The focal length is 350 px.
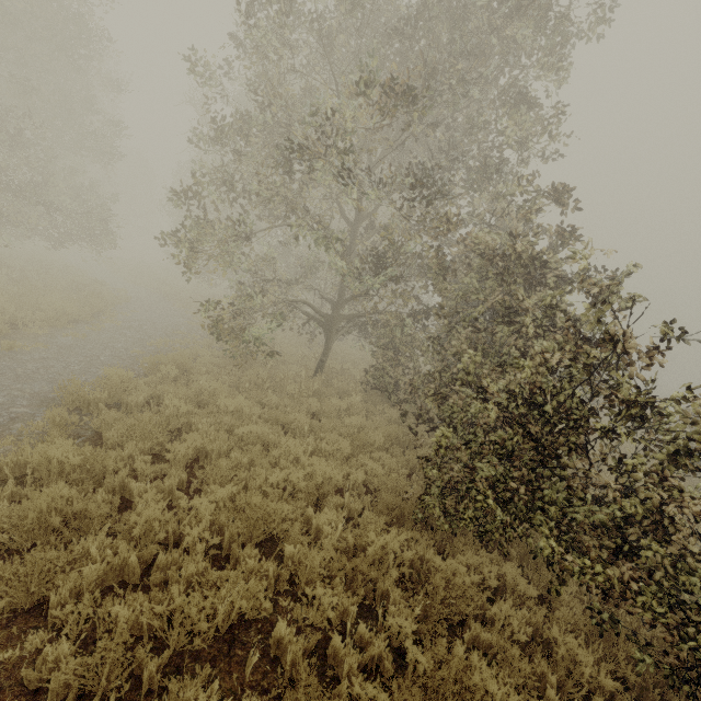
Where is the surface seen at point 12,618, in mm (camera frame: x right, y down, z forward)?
(-3084, 2444, 3199)

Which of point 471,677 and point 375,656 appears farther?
point 375,656

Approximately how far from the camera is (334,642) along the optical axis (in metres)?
3.55

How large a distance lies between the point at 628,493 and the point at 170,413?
7319 millimetres

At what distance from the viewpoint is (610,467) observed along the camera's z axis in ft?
13.1

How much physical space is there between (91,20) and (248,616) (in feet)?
68.5

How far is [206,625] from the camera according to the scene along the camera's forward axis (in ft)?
10.5

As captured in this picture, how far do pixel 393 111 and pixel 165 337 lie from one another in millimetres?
11079

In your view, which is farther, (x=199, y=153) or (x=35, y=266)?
(x=199, y=153)

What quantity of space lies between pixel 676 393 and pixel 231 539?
5.05 m

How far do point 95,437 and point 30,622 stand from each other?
3.42 metres

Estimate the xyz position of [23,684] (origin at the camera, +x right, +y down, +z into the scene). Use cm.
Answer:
(-260, 265, 279)

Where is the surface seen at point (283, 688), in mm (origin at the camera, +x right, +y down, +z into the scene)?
(-569, 2856, 2963)

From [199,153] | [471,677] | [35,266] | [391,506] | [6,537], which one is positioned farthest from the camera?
[199,153]

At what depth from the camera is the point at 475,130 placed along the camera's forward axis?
26.8 feet

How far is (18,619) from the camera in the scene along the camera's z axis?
3203 millimetres

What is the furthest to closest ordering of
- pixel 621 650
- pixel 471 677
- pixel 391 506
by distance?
pixel 391 506 > pixel 621 650 > pixel 471 677

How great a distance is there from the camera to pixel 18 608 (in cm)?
329

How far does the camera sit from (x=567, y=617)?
430 cm

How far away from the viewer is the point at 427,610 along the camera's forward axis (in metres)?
4.22

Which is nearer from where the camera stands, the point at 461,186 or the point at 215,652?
the point at 215,652

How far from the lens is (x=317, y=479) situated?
583 centimetres

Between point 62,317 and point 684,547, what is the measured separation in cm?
1612
